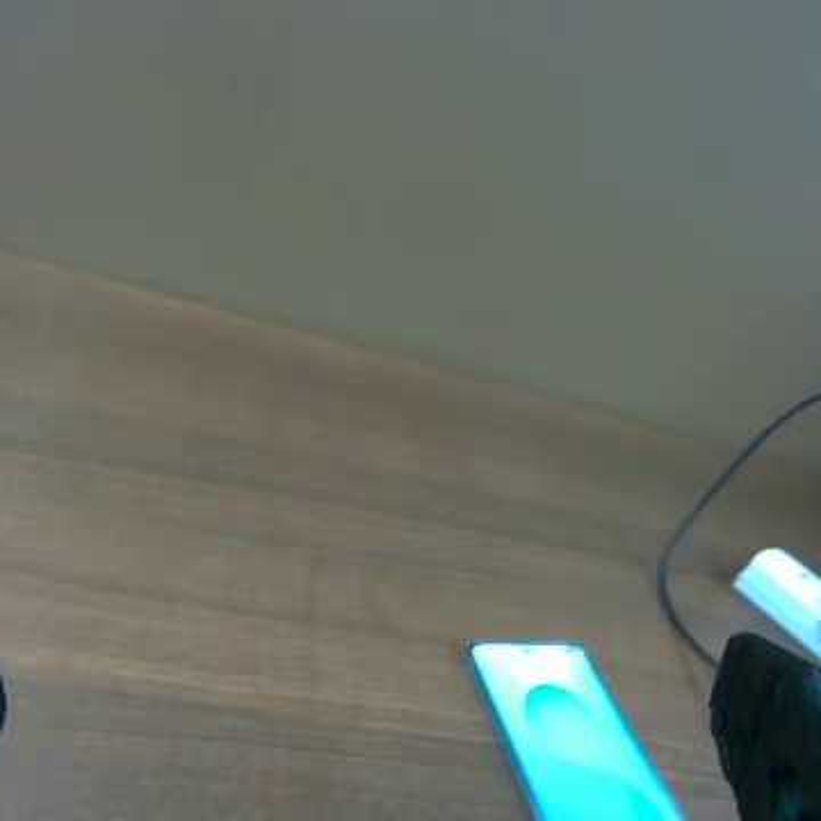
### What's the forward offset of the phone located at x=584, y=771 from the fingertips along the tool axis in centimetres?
Something like 15.1 cm.

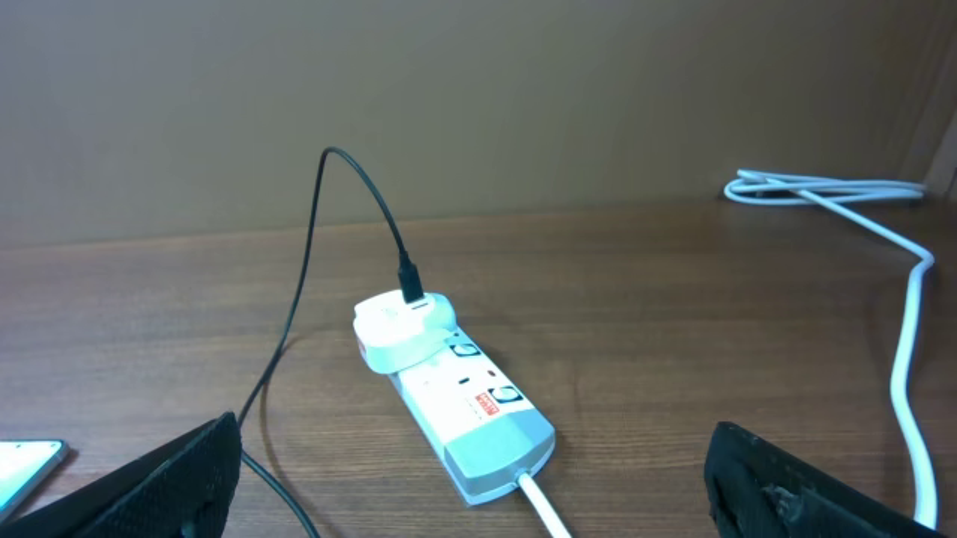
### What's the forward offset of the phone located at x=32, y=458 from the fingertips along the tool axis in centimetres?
Something like 16.1 cm.

